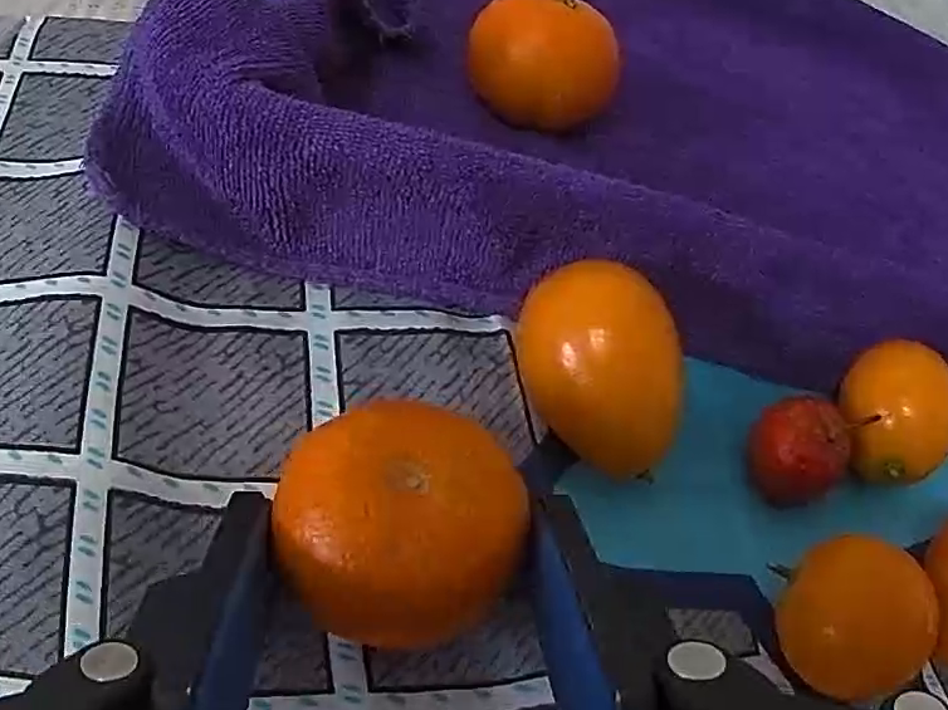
If you're looking at the small red fruit at (797, 446) in the image and want to look at the large tangerine at (401, 522) next, which way do you shift your gaze, left or right? Format: JSON
=> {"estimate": "left"}
If the wrist rolled 180 degrees so the camera is upside down, would the small red fruit at (797, 446) show up to the right or left of the large tangerine at (401, 522)? Format: JSON
=> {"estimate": "left"}
Left or right: which direction should I push the purple towel at (665, 151) to close its gap with the photo's centre line? Format: JSON
=> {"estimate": "left"}
